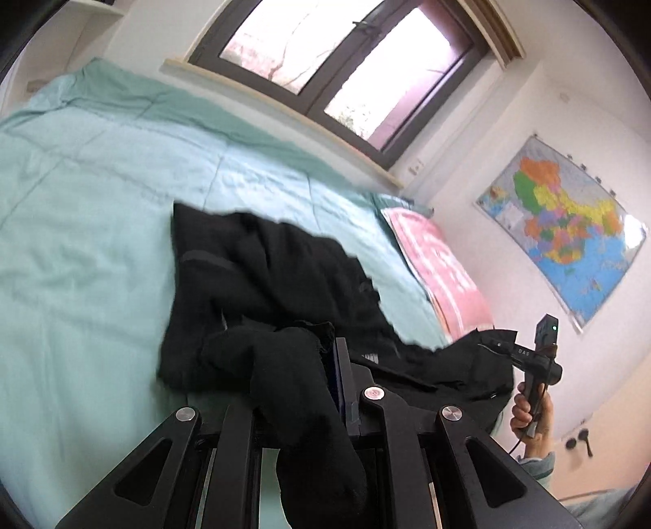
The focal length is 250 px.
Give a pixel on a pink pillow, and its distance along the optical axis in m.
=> (440, 268), 0.950 m
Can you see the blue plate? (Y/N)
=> N.
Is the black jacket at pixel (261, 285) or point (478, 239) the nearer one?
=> The black jacket at pixel (261, 285).
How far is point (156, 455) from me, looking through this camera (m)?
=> 0.046 m.
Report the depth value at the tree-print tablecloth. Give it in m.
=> Not visible.
